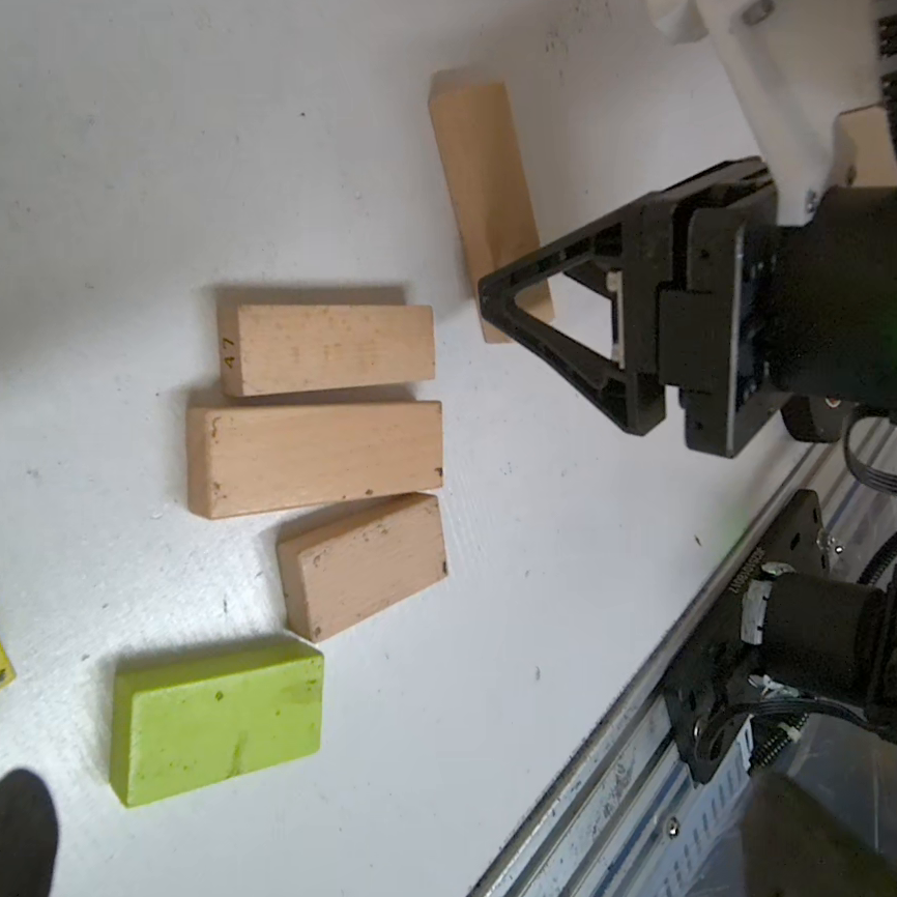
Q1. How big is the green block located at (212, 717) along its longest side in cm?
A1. 6.0 cm

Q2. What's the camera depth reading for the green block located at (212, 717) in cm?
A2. 19.2 cm

